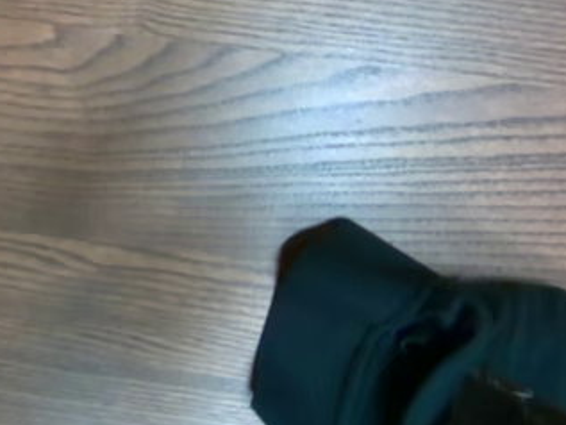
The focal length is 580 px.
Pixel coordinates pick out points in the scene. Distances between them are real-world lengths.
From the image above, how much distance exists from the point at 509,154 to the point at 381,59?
91 millimetres

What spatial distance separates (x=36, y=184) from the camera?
0.32 meters

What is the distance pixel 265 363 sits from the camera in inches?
13.56

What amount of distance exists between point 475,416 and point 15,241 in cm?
29.2

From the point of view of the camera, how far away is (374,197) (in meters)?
0.35

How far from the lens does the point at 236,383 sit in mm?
349

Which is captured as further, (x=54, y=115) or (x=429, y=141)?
(x=429, y=141)

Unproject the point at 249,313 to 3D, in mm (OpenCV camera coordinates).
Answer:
(-21, 59, 345)

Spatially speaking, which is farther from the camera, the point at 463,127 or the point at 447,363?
the point at 463,127

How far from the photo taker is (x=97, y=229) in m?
0.33

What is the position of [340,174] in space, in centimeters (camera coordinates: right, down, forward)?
(3.1, -2.2, 34.3)

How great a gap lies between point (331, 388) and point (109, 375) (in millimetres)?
129

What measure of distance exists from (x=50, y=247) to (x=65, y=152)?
56mm

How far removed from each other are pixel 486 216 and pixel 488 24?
0.358 feet

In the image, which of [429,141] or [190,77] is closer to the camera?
[190,77]

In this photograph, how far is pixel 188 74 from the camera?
0.33 m

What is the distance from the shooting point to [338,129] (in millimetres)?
341

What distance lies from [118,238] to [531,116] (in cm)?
24.6

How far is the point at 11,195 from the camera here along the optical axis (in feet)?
1.04

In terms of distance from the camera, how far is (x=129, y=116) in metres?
0.32

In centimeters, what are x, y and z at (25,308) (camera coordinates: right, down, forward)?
(-15.2, 5.7, 32.7)
